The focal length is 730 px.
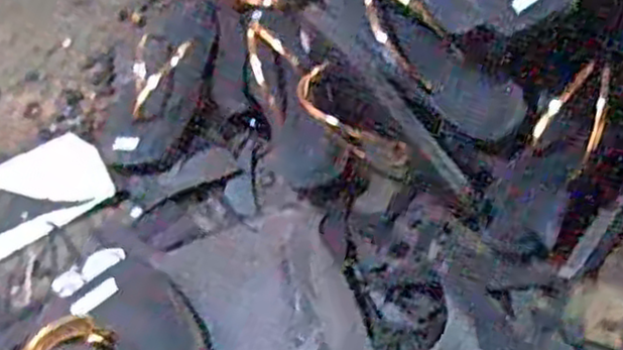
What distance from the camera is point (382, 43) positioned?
71.4cm

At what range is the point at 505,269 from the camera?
626 millimetres

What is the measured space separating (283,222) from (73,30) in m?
0.383

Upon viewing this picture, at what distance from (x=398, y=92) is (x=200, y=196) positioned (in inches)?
8.78

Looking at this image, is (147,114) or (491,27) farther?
(147,114)

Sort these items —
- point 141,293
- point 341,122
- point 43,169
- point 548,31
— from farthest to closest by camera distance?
1. point 43,169
2. point 341,122
3. point 548,31
4. point 141,293

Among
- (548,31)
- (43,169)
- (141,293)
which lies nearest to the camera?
(141,293)

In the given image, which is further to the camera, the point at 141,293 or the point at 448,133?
the point at 448,133

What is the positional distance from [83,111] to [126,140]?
0.355 feet

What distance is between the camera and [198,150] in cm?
76.3

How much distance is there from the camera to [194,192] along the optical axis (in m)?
0.753

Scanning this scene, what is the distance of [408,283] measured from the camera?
0.634 metres

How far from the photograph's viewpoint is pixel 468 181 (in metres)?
0.654

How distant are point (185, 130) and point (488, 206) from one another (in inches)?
12.62

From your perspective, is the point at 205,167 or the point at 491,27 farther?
the point at 205,167

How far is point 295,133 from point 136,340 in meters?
0.409

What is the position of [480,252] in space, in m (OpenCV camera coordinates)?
(0.149, 0.069, 0.636)

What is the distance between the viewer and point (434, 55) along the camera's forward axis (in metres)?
0.690

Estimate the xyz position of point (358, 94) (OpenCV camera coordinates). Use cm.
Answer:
(4.6, -7.8, 71.5)

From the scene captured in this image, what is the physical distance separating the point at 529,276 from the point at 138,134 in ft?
1.364

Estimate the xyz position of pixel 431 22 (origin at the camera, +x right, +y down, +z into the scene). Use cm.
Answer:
(11.5, -14.5, 69.5)

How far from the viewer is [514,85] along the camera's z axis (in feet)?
2.135

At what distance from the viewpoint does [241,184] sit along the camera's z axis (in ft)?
2.422
